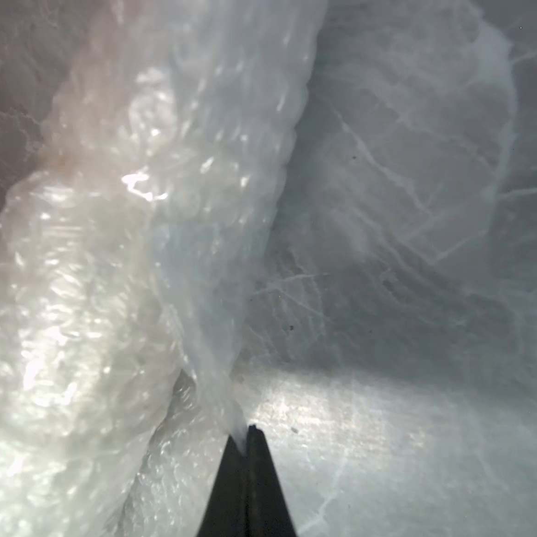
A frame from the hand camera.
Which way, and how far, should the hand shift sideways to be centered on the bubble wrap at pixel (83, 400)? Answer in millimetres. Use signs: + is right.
-47

